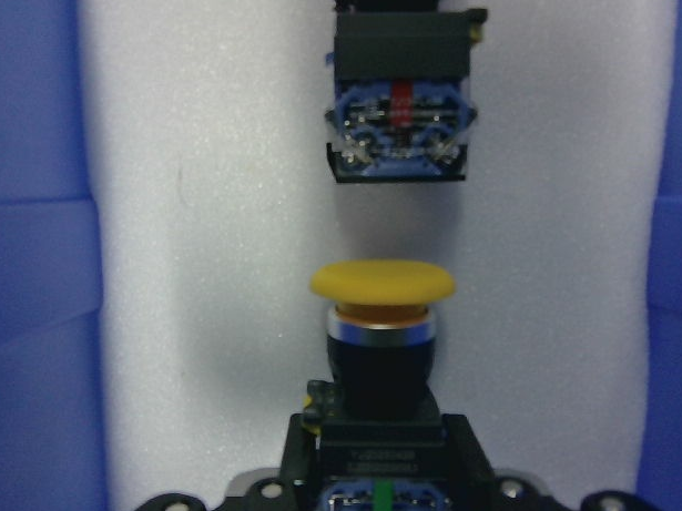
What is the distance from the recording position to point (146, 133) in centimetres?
15.3

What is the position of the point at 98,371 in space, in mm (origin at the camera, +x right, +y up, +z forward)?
(-75, -36, 159)

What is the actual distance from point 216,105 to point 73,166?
0.04 metres

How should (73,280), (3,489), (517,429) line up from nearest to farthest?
(3,489) → (73,280) → (517,429)

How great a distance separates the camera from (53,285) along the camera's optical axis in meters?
0.14

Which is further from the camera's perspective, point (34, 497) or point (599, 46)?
point (599, 46)

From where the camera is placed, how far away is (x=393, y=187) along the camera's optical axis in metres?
0.16

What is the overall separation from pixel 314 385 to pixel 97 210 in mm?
83

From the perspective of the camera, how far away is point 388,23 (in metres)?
0.12

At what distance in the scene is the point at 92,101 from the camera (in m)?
0.15

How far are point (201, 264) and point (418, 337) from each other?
0.230 ft

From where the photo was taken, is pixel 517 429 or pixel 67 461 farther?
pixel 517 429

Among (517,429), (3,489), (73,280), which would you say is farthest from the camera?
(517,429)

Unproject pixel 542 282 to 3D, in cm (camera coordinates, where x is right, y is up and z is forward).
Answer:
(6.3, -0.8, 16.0)

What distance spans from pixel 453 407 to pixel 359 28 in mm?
116

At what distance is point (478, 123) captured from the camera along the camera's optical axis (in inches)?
6.05

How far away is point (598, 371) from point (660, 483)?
37 millimetres

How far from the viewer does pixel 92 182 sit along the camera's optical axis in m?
0.15

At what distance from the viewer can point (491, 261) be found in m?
0.16

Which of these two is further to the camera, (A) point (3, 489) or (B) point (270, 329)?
(B) point (270, 329)

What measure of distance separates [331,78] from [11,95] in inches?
3.21

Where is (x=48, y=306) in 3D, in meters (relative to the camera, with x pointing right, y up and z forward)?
(-0.075, -0.013, 0.133)

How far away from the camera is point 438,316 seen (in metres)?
0.16
